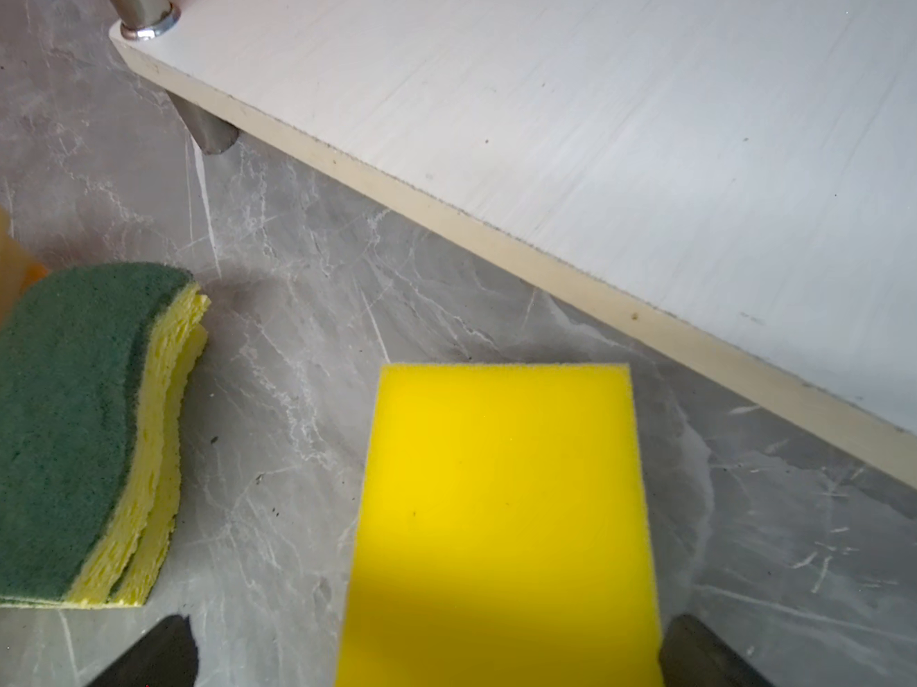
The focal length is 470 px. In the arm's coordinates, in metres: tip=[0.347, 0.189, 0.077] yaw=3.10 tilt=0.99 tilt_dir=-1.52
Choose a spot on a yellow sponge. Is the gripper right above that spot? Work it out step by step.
Yellow sponge: at (505, 546)
Going straight down, the gripper lands at: (435, 641)
Offset right in the picture ≈ 0.017 m
Offset up in the picture ≈ 0.018 m
Picture right, in the arm's axes = (cos(yaw), sin(yaw)) = (cos(3.10), sin(3.10)) = (-0.999, 0.042)
Picture up, in the arm's axes = (-sin(yaw), cos(yaw)) = (-0.042, -0.999)
Move = offset right × picture right + offset up × picture up = 0.017 × (-0.999, 0.042) + 0.018 × (-0.042, -0.999) = (-0.018, -0.017) m
New position = tip + move = (0.347, 0.189) + (-0.018, -0.017) = (0.329, 0.172) m
Distance to move = √((-0.018)² + (-0.017)²) = 0.025 m
Lined up (within 0.02 m)? 0.025 ≥ 0.02, so no
